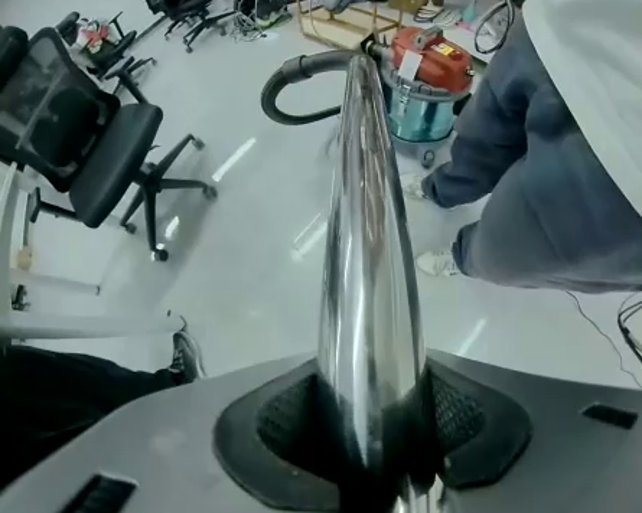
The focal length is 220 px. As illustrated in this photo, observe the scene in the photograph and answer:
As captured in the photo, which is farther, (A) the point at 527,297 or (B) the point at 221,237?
(B) the point at 221,237

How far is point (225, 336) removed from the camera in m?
0.874

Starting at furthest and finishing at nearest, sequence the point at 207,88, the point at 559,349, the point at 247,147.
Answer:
the point at 207,88 > the point at 247,147 > the point at 559,349

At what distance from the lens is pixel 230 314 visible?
2.907 ft

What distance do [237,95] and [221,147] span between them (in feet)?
1.364

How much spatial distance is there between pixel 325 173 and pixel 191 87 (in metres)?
1.461

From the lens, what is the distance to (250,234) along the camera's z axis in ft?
3.048

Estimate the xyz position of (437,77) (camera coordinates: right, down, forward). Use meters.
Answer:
(0.318, -0.530, 0.460)

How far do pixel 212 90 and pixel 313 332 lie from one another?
1653 millimetres

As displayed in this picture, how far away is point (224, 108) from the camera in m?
1.161

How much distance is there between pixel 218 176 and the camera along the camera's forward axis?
1041 mm

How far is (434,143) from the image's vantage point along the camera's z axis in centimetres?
71.3

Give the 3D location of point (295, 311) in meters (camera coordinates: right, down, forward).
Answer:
(-0.100, 0.208, 0.823)

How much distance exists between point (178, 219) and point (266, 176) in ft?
1.700

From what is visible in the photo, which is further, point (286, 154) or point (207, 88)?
point (207, 88)

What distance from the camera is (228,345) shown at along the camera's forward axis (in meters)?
0.866

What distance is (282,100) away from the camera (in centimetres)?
106.3

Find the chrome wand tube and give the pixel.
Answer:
(368,237)
